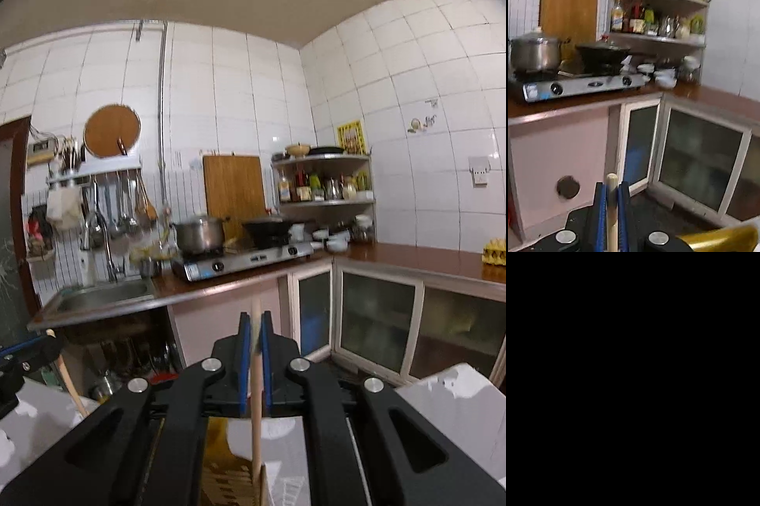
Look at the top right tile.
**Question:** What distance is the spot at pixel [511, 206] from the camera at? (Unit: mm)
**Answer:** 941 millimeters

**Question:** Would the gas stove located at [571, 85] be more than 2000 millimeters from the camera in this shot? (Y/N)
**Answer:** N

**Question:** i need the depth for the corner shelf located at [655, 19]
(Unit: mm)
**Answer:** 1745 millimeters

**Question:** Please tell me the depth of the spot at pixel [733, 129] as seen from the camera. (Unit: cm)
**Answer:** 118.1 centimeters

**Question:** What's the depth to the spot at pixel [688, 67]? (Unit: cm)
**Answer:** 176.2 centimeters

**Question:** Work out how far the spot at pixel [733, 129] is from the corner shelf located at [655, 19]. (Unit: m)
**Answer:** 1.048 meters

